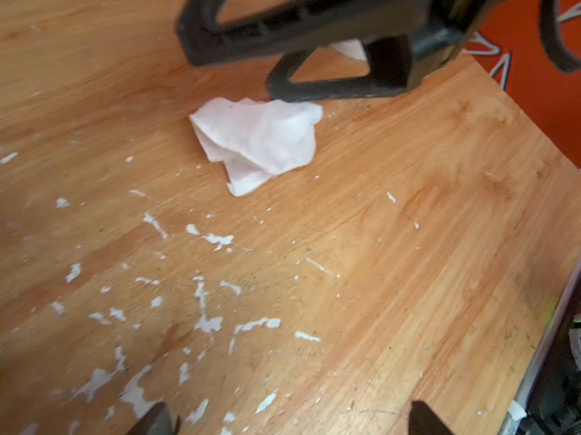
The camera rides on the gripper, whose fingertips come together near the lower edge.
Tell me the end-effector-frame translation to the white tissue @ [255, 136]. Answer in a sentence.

In gripper coordinates, the offset from the fingertips to the white tissue @ [255, 136] is 2.4 centimeters left, 5.4 centimeters up and 14.8 centimeters forward.

